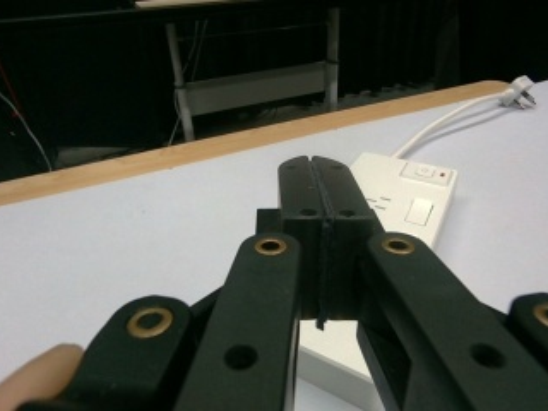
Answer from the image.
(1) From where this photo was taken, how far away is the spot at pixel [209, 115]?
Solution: 1.947 m
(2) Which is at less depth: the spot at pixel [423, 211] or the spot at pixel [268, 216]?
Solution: The spot at pixel [268, 216]
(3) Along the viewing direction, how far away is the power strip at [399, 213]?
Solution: 0.269 m
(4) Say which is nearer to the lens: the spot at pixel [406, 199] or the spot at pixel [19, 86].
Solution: The spot at pixel [406, 199]
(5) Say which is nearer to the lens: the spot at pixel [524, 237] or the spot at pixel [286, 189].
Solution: The spot at pixel [286, 189]
